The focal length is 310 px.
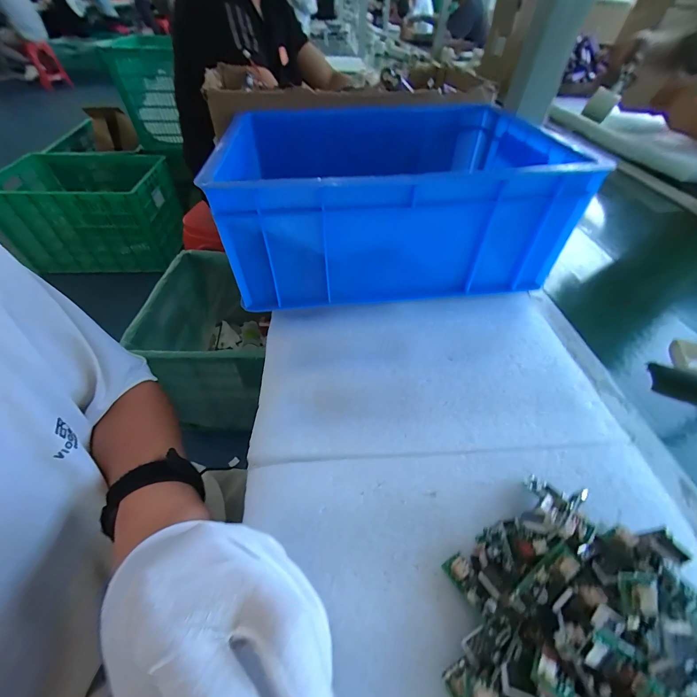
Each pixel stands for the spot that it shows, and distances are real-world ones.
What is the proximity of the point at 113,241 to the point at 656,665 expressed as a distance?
7.062ft

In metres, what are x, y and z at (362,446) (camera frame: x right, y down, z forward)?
(0.010, 0.070, 0.222)

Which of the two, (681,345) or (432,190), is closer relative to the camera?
(432,190)

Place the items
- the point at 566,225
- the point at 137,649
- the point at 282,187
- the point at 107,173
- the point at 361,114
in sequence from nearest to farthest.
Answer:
the point at 137,649, the point at 282,187, the point at 566,225, the point at 361,114, the point at 107,173

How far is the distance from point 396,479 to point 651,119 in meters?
1.173

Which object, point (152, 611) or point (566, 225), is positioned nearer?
point (152, 611)

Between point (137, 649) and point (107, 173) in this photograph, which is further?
point (107, 173)

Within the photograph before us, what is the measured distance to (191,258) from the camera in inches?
42.12

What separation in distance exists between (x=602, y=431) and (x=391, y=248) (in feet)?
0.729

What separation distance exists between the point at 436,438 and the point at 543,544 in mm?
83

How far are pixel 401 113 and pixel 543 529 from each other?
0.481 metres

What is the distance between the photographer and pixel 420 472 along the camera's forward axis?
210 mm

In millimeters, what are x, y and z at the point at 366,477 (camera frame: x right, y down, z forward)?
(12, 86, 209)

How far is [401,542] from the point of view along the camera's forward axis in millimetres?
185

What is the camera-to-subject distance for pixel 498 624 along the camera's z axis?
0.505ft

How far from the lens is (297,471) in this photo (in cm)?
21.1

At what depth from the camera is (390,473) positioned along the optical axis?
21.0cm

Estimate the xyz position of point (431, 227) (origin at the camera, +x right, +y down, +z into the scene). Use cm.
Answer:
(7.4, -10.8, 27.9)

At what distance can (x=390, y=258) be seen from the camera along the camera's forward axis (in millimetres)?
300

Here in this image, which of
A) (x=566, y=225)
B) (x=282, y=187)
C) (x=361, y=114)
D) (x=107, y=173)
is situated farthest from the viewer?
(x=107, y=173)

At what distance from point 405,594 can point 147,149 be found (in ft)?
7.820

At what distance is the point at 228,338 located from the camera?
1.225 m

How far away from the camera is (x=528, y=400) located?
0.250 metres
